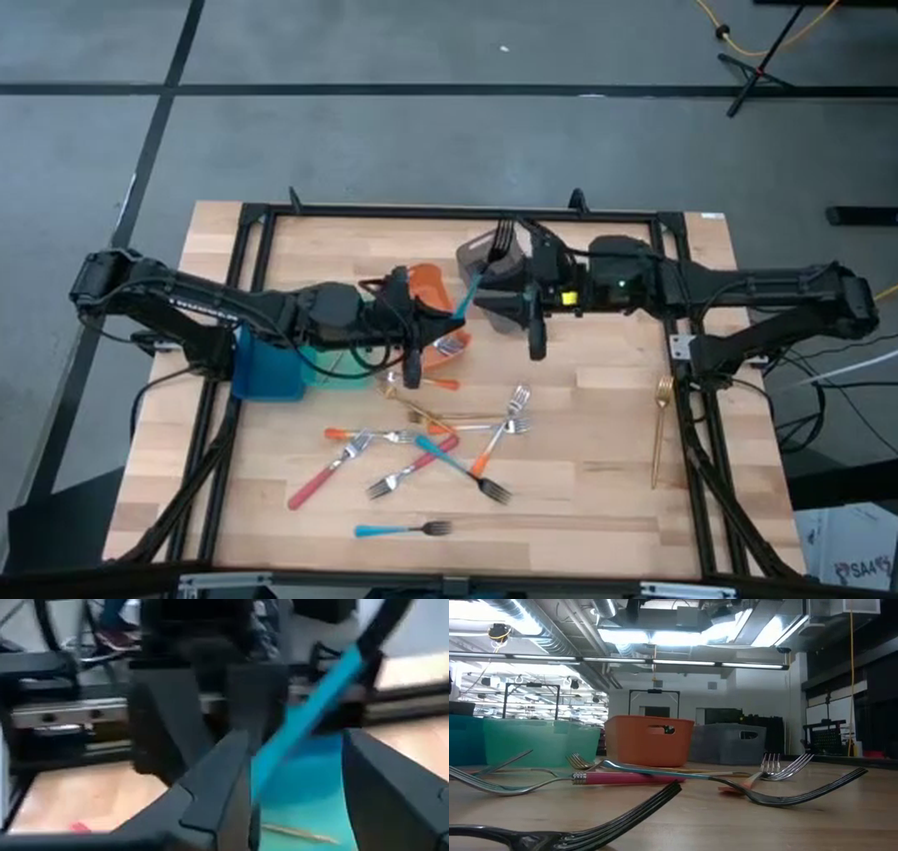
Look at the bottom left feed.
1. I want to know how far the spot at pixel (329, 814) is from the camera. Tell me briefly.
Roughly 54.1 centimeters from the viewpoint.
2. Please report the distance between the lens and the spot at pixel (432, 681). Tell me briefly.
Around 71.1 centimeters.
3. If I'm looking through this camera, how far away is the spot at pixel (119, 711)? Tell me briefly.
20.2 centimeters from the camera.
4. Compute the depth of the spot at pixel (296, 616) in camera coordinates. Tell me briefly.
It's roughly 337.4 centimeters from the lens.
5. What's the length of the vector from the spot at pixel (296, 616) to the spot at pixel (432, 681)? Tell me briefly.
The distance is about 279.1 centimeters.
